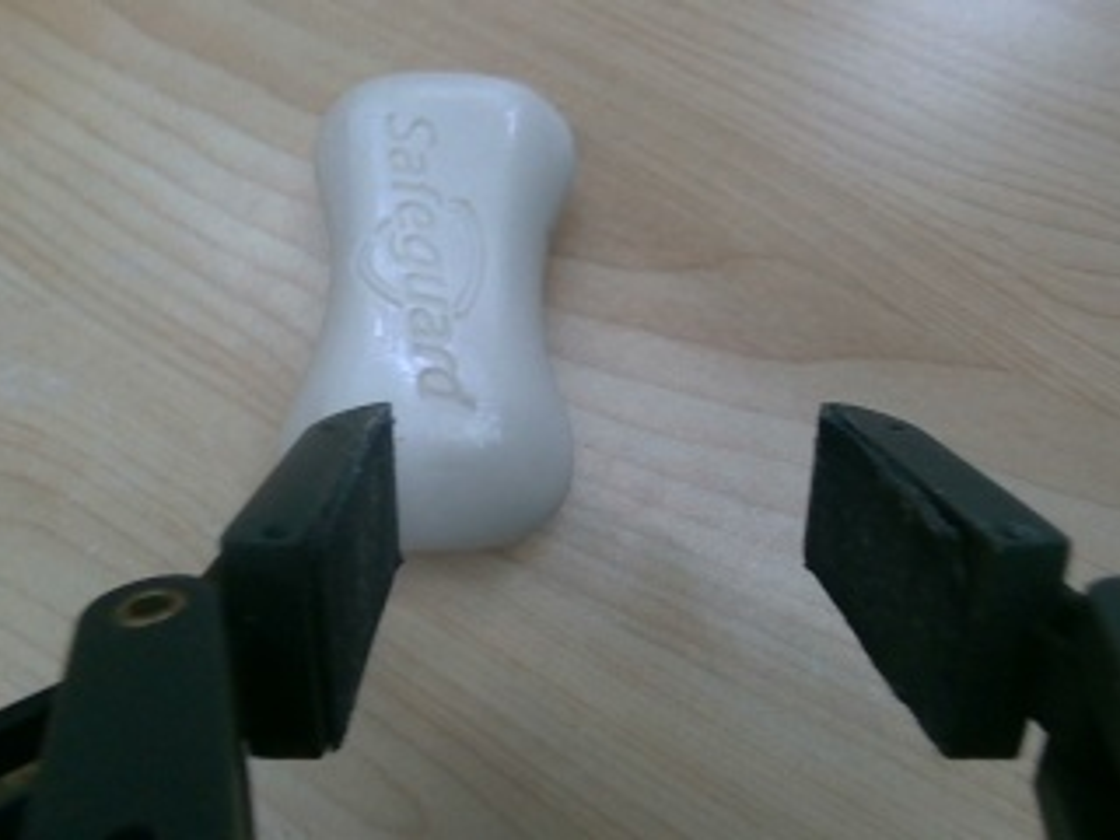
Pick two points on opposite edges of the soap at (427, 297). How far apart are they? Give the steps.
Real span ≈ 8.7 cm
Edges: (427, 75), (427, 551)
Apparent span = 551 - 75 = 476 px
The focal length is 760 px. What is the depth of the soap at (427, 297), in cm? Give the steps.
Distance = focal length · real span / apparent span = 760 · 8.7 / 476 = 13.9 cm
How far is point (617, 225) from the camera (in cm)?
16.6
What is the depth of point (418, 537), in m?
0.128
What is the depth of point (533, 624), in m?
0.143
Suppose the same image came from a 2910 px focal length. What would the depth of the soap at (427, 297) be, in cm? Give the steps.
Distance = focal length · real span / apparent span = 2910 · 8.7 / 476 = 53.2 cm
